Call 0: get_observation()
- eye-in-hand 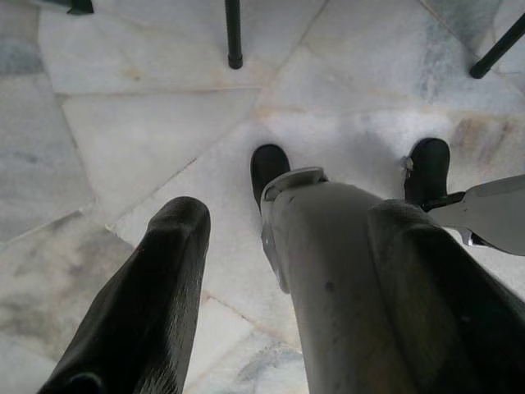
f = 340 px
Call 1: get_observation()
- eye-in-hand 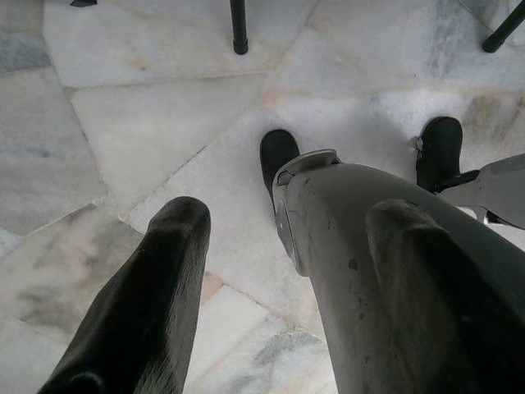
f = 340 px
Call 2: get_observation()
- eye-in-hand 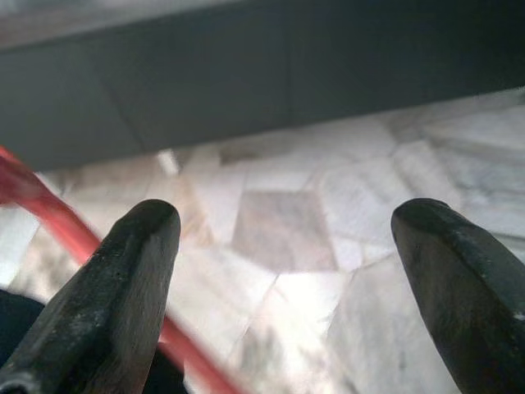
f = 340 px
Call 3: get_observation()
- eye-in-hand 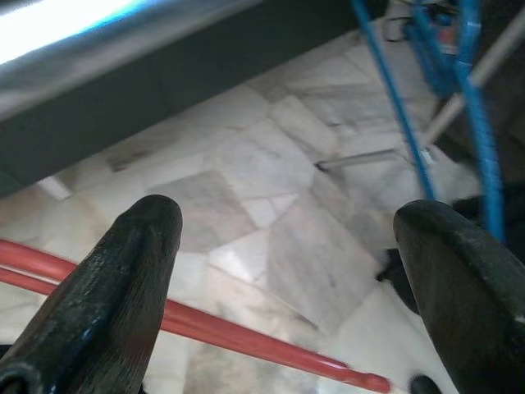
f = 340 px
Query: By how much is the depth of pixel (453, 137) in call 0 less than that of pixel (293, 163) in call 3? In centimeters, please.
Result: 41.7 centimetres.
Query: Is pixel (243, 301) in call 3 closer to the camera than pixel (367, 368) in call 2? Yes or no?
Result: No.
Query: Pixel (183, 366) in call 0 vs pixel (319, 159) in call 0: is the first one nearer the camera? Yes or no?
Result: Yes.
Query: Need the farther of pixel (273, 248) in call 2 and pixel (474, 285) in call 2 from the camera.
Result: Pixel (273, 248) in call 2.
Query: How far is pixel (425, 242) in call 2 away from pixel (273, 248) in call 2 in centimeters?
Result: Around 82.2 centimetres.
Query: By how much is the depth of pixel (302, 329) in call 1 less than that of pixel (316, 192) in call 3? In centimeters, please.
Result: 32.0 centimetres.
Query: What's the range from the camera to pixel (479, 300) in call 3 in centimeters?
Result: Around 6.3 centimetres.
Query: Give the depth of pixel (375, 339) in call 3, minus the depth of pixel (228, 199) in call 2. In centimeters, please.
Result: -17.8 centimetres.
